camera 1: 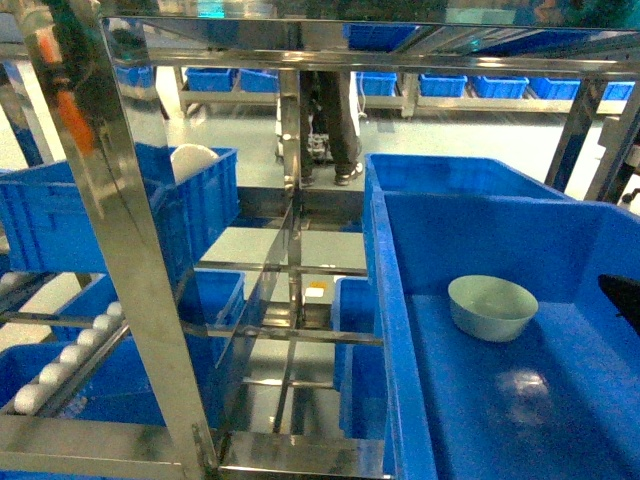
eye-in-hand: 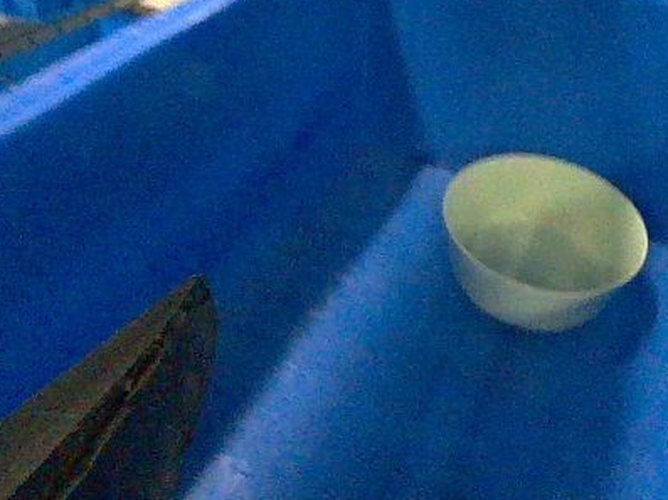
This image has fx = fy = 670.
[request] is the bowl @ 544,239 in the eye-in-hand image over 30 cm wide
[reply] no
